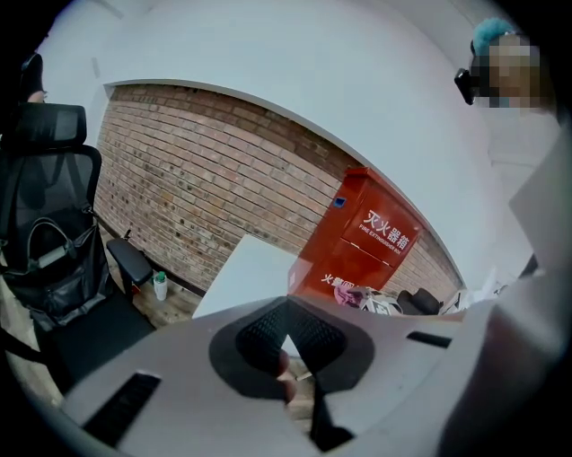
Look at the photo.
how much further is the spot at (266, 136) than the spot at (383, 256) from the cam
Use cm. Tell me briefly.
Answer:
Around 24.1 cm, I think.
Who's farther from the camera here, the spot at (303, 170) or the spot at (391, 294)? Tell me briefly.
Answer:
The spot at (391, 294), I'd say.
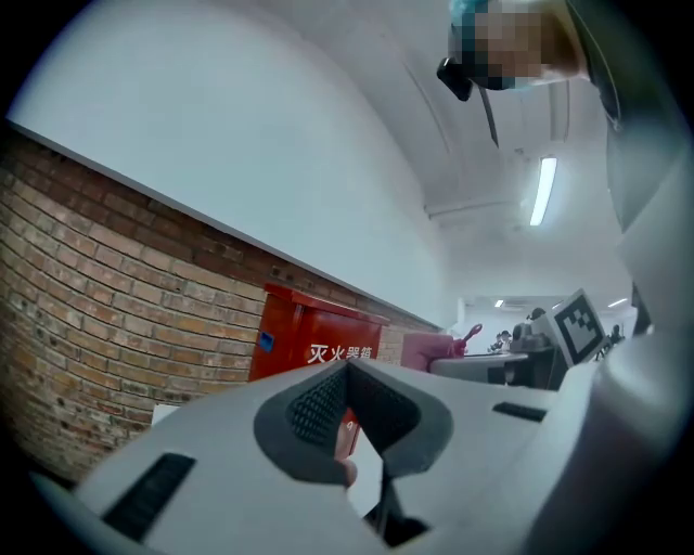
how much further is the spot at (264, 137) than the spot at (487, 376) from the cam
Use cm. Tell me briefly.
Answer:
Around 39.3 cm, I think.
Who's farther from the camera here, the spot at (203, 338) or the spot at (316, 166)? Tell me briefly.
Answer:
The spot at (316, 166), I'd say.
